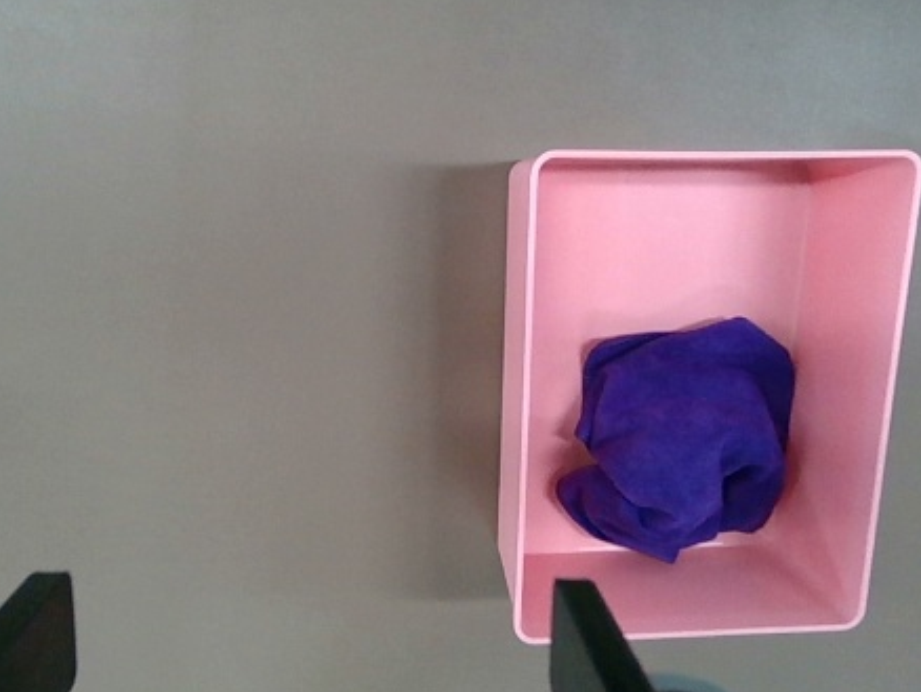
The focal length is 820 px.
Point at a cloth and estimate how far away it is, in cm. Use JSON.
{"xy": [686, 411], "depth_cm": 57.1}
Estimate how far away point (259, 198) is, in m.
0.566
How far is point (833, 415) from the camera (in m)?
0.574
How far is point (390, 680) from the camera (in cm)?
65.0
